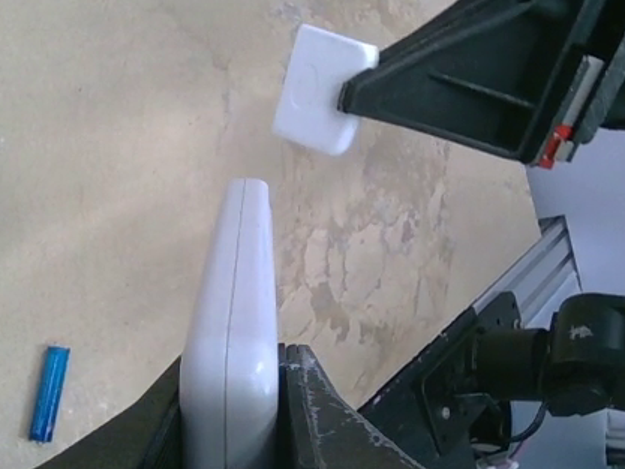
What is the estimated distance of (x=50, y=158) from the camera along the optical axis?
309mm

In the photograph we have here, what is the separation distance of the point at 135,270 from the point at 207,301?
230 millimetres

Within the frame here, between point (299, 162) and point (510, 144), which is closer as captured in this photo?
point (510, 144)

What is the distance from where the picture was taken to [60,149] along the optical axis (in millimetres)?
314

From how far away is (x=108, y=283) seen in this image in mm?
325

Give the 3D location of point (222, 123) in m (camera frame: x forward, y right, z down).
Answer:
(0.401, -0.057, -0.069)

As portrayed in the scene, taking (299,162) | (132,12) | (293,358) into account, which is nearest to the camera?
(293,358)

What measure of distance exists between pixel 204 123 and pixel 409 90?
160 mm

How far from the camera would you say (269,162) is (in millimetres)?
429

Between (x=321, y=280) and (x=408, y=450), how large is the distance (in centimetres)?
16.1

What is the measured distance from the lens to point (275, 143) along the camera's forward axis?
1.428 feet

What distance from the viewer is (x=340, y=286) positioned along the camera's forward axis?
0.47 metres

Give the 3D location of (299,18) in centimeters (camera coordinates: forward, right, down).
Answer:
(47.1, -1.1, -15.7)

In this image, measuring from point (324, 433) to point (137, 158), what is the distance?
283mm

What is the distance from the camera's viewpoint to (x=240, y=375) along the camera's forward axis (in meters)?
0.10

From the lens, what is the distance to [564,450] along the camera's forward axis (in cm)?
72.5

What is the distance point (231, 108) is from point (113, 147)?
0.309 ft

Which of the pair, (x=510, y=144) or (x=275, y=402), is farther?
(x=510, y=144)

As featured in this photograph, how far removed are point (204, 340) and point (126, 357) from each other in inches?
9.35

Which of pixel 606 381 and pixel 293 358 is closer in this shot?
pixel 293 358

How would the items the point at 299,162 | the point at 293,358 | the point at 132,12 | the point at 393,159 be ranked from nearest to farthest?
the point at 293,358 < the point at 132,12 < the point at 299,162 < the point at 393,159

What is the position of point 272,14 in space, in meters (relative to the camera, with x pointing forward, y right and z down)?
(0.450, -0.029, -0.153)

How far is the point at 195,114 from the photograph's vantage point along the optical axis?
15.13 inches
